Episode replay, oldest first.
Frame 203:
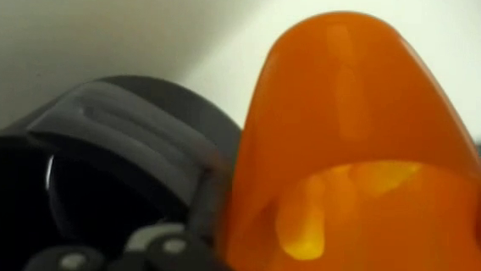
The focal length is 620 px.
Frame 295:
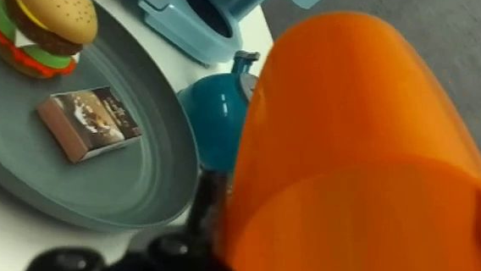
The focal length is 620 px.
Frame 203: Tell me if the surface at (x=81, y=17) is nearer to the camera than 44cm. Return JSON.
{"answer": true}
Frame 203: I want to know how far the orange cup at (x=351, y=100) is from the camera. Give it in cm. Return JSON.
{"answer_cm": 15.2}
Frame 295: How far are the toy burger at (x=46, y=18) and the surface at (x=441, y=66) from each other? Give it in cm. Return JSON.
{"answer_cm": 99.0}
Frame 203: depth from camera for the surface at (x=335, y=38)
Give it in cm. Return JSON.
{"answer_cm": 17.5}
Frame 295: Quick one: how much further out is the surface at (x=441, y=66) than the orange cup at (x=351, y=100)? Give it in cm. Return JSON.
{"answer_cm": 109.6}
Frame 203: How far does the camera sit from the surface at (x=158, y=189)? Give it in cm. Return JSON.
{"answer_cm": 15.6}
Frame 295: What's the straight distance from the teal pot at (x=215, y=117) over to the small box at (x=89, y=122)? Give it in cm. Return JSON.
{"answer_cm": 17.3}
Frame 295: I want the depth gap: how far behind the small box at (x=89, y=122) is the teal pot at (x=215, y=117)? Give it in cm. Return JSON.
{"answer_cm": 15.1}
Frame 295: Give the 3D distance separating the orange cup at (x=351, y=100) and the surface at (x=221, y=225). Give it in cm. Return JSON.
{"answer_cm": 4.7}
